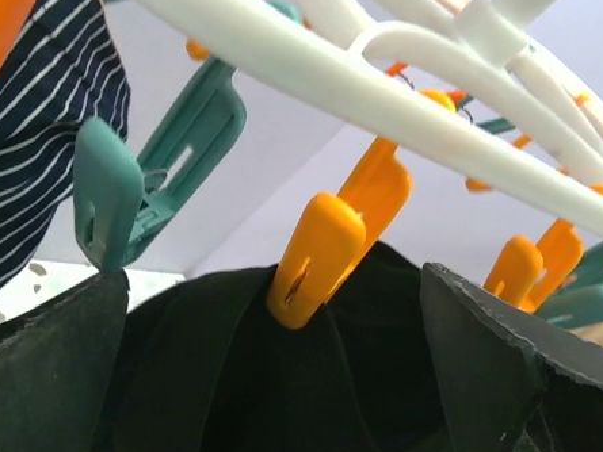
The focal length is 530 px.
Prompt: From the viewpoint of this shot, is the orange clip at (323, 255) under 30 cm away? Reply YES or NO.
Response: YES

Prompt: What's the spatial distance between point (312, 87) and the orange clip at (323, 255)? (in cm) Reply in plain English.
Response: As the crow flies, point (312, 87) to the orange clip at (323, 255) is 4.1 cm.

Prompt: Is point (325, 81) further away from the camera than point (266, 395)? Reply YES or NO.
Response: NO

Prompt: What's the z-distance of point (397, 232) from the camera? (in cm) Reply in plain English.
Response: Point (397, 232) lies at roughly 60.7 cm from the camera.

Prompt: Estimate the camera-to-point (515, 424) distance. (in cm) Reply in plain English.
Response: Point (515, 424) appears at a camera distance of 9.0 cm.

